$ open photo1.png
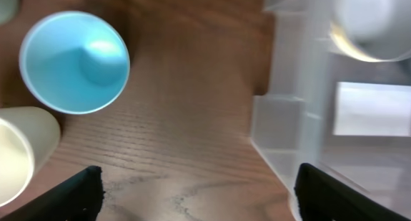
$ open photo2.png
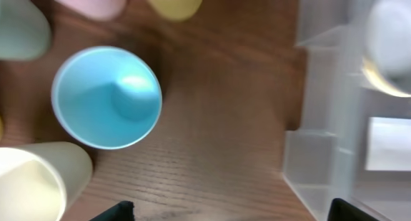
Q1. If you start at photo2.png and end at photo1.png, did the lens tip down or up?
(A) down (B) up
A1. A

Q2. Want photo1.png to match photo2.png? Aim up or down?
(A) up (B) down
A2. A

